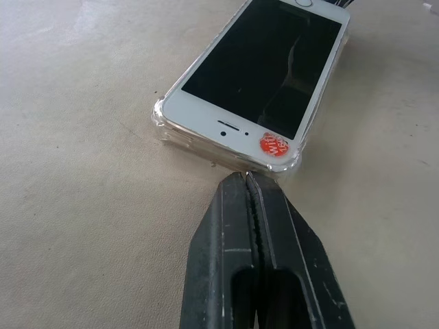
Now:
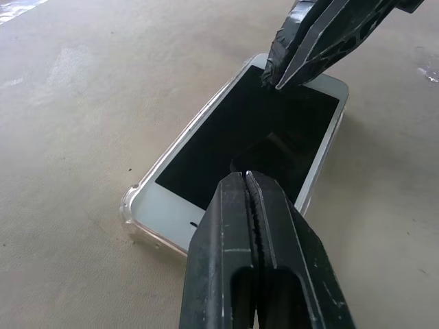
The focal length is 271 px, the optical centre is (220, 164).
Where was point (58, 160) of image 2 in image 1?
[93, 86]
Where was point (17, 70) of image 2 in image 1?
[47, 20]
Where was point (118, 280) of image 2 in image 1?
[155, 171]
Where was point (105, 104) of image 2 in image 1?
[128, 43]
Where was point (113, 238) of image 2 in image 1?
[147, 141]
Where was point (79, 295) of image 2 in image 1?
[124, 181]
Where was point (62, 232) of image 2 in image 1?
[103, 138]
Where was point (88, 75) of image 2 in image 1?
[110, 21]
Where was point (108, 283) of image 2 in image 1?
[146, 172]
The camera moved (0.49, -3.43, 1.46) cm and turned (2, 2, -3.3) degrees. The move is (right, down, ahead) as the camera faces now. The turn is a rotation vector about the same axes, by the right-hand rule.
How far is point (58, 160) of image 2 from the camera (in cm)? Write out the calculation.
Same point in image 1: (93, 86)
Lens distortion: small
Without the rotation = (93, 86) rotated by (-2, -2, 3.3) degrees = (87, 87)
Shift in y = 87 - 160 = -73 px
Pixels from centre = 87 - 164 = -77 px
Depth = (focal length * move down - pixels from centre * move ahead) / shift = (271 * (-3.43) - (-77) * 1.46) / (-73) = (-929.53 - (-112.42)) / (-73) = -817.11 / (-73) = 11.2 cm
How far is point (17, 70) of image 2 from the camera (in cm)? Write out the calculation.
Same point in image 1: (47, 20)
Lens distortion: small
Without the rotation = (47, 20) rotated by (-2, -2, 3.3) degrees = (45, 19)
Shift in y = 19 - 70 = -51 px
Pixels from centre = 19 - 164 = -145 px
Depth = (focal length * move down - pixels from centre * move ahead) / shift = (271 * (-3.43) - (-145) * 1.46) / (-51) = (-929.53 - (-211.7)) / (-51) = -717.83 / (-51) = 14.1 cm
